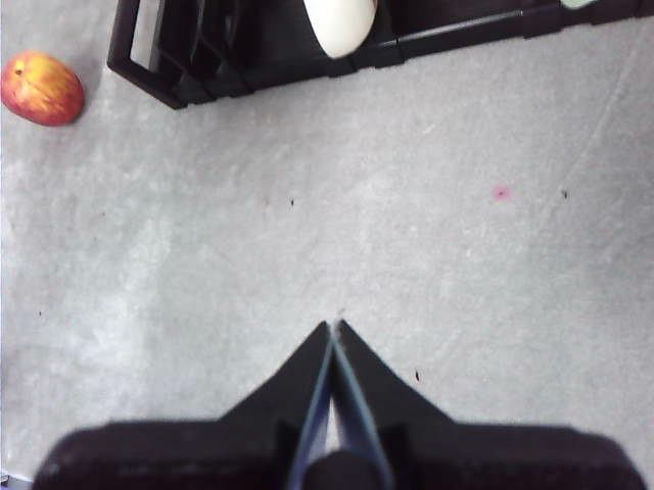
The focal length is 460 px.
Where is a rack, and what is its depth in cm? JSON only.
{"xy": [254, 50], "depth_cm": 41.9}
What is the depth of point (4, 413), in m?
0.47
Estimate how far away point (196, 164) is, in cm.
43.5
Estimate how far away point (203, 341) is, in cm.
39.0
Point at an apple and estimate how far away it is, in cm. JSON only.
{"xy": [42, 89], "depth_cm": 46.5}
